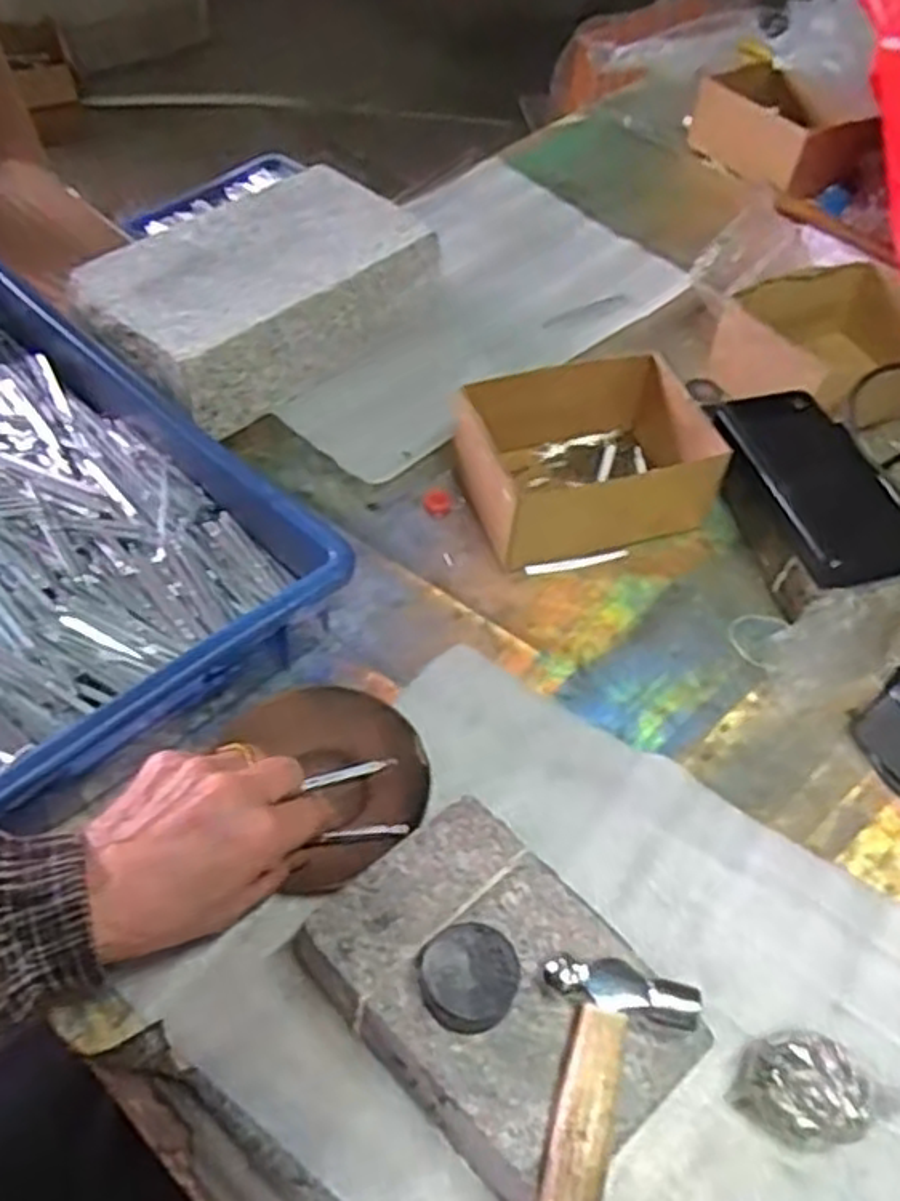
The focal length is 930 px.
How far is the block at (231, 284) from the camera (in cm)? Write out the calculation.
Opposite edges: (132, 364), (404, 209)
True span ~ 24.1 cm
Apparent span = sqrt((404 - 132)**2 + (364 - 209)**2) = 313 px
Depth = focal length * true span / apparent span = 930 * 24.1 / 313 = 71.6 cm
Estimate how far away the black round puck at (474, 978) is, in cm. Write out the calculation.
Opposite edges: (469, 921), (469, 1035)
True span ~ 4.6 cm
Apparent span = 1035 - 921 = 114 px
Depth = focal length * true span / apparent span = 930 * 4.6 / 114 = 37.5 cm
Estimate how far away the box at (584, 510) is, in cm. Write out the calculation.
Opposite edges: (466, 493), (724, 442)
True span ~ 18.0 cm
Apparent span = sqrt((724 - 466)**2 + (493 - 442)**2) = 263 px
Depth = focal length * true span / apparent span = 930 * 18.0 / 263 = 63.7 cm
